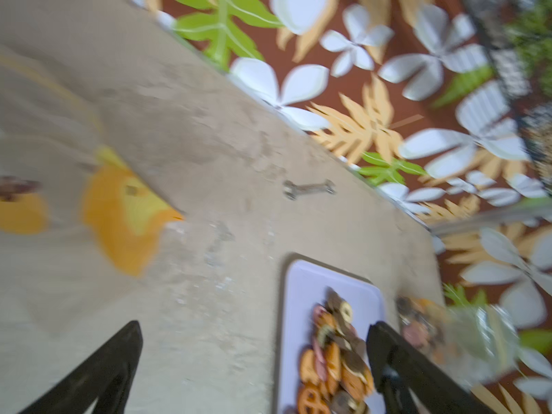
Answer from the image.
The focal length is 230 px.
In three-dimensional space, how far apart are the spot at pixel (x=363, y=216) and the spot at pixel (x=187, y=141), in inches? 16.7in
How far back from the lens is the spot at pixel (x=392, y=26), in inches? It's about 13.8in away.
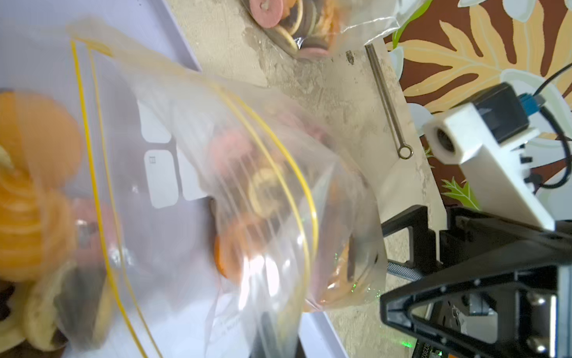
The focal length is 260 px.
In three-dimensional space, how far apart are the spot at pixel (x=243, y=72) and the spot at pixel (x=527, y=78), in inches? 17.5in
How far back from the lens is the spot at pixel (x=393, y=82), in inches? It's about 17.1in away.
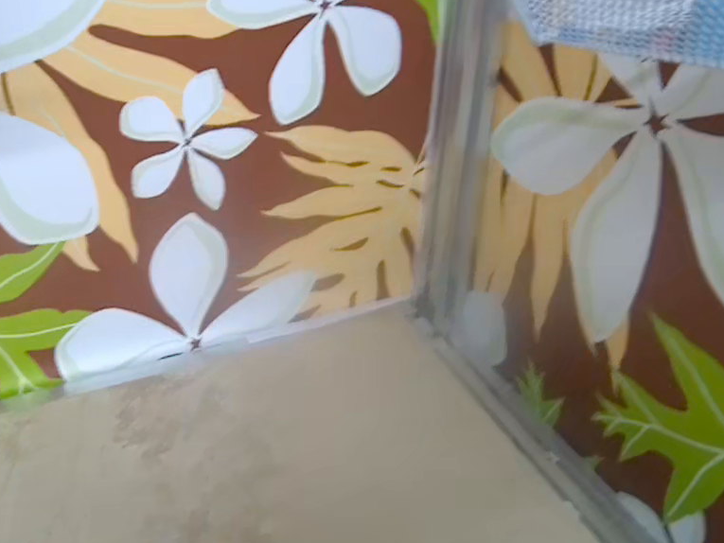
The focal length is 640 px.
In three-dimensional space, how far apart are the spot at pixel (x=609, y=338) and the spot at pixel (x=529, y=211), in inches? 4.1in
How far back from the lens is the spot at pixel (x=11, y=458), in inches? It's about 15.6in away.
